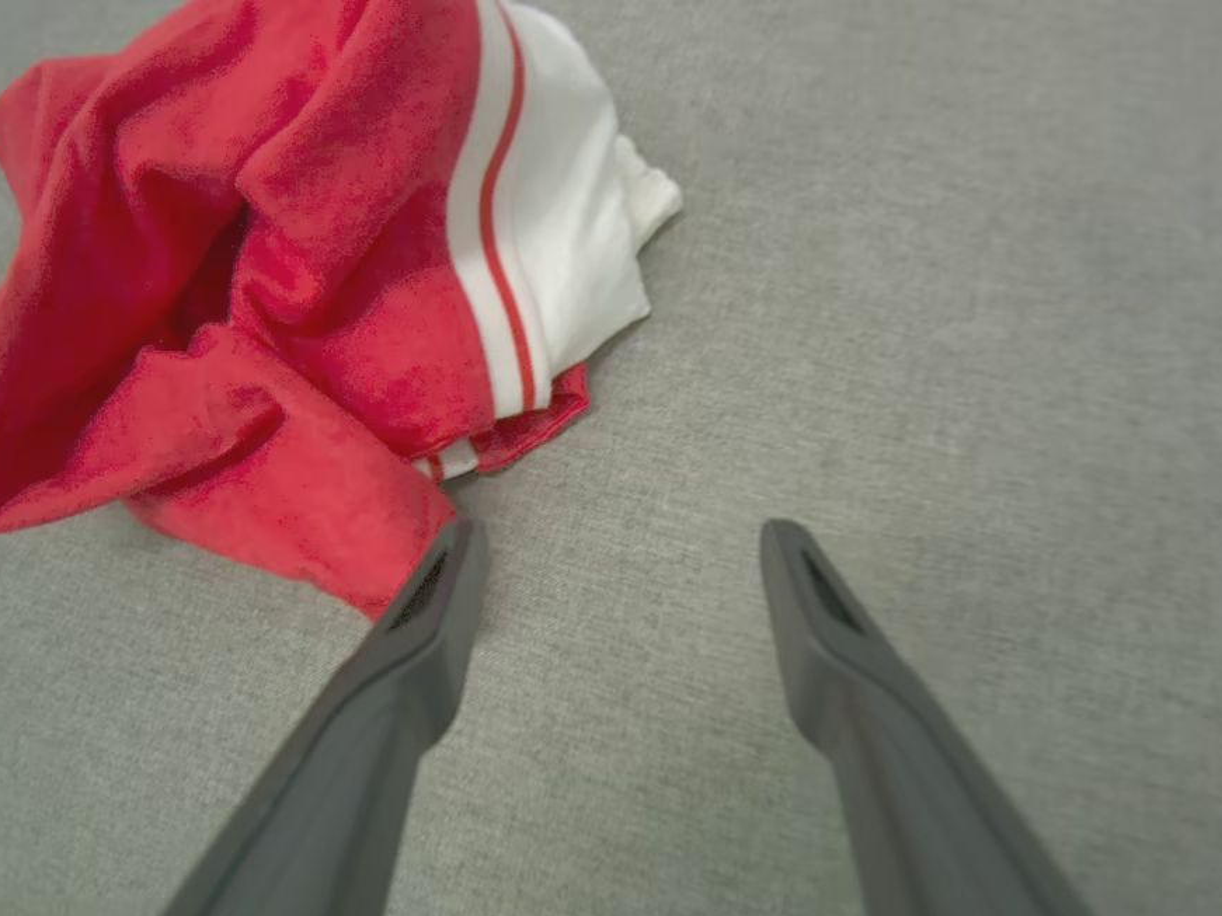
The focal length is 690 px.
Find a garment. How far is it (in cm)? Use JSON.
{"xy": [341, 201], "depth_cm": 14.1}
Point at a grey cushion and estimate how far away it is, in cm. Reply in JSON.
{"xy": [1078, 334], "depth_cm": 18.8}
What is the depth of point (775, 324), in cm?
19.5
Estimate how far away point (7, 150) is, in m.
0.199
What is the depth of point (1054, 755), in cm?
15.8
